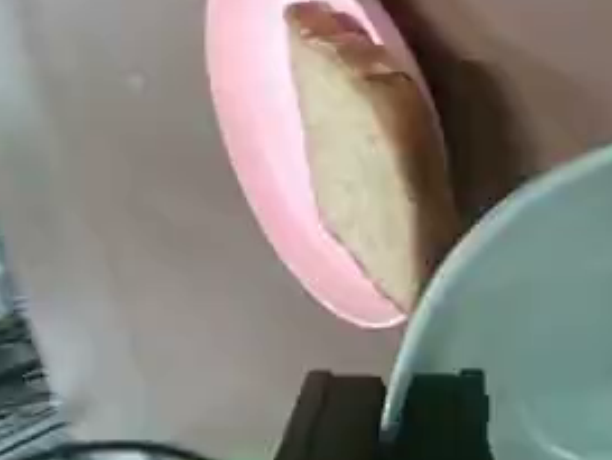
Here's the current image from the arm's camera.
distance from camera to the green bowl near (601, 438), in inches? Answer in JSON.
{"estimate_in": 7.1}

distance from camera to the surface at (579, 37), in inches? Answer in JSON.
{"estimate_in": 11.0}

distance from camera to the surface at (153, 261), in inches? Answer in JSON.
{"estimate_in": 34.2}

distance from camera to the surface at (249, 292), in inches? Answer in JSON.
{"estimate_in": 26.2}

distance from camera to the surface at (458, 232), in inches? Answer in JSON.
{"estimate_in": 12.6}

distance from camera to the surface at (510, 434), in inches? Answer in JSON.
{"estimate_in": 6.9}

